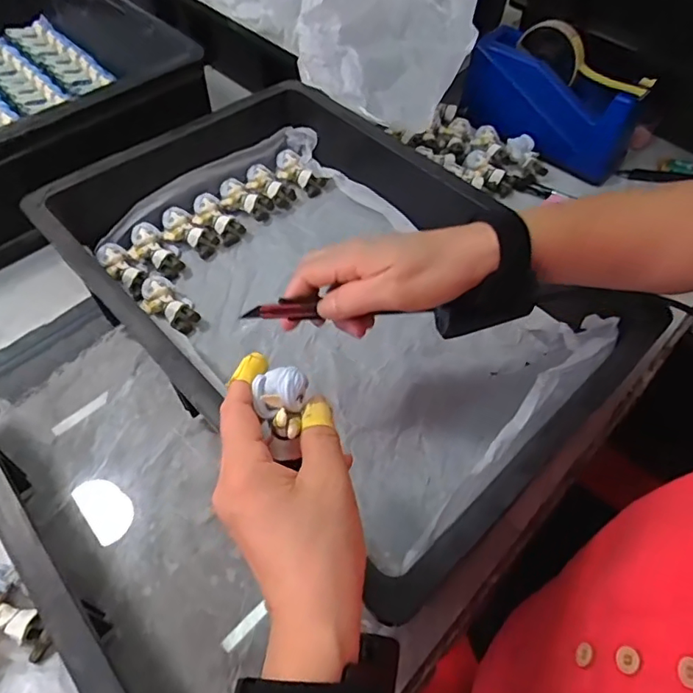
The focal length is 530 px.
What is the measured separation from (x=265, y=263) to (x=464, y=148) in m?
0.282

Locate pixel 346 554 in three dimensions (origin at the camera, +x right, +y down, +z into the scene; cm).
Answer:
(0.0, 9.4, 24.2)

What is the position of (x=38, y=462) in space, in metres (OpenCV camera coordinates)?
(-0.245, 0.092, 0.425)

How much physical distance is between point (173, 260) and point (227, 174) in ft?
0.407

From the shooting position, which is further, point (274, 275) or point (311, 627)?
point (274, 275)

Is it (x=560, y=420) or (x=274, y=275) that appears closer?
(x=560, y=420)

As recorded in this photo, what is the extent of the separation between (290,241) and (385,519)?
1.013 feet

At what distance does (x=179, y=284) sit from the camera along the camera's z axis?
0.532 metres

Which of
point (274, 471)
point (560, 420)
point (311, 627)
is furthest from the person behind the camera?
point (560, 420)

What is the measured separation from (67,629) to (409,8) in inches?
26.74

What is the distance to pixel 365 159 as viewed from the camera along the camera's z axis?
0.551 meters

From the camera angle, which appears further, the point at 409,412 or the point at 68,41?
the point at 68,41

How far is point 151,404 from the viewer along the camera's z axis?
1.497ft

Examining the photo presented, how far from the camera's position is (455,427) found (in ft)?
1.451

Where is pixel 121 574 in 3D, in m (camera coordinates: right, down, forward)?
(-0.160, 0.162, 0.380)

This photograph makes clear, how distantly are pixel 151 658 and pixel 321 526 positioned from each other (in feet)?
0.646

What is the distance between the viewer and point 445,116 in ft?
2.186

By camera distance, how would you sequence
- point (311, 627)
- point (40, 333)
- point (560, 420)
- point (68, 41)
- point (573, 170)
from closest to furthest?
1. point (311, 627)
2. point (560, 420)
3. point (40, 333)
4. point (573, 170)
5. point (68, 41)

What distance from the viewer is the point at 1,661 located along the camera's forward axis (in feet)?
1.038

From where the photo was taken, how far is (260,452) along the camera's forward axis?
260 mm

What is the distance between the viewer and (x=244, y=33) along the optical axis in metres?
0.653

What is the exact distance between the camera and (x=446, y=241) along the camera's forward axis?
12.57 inches
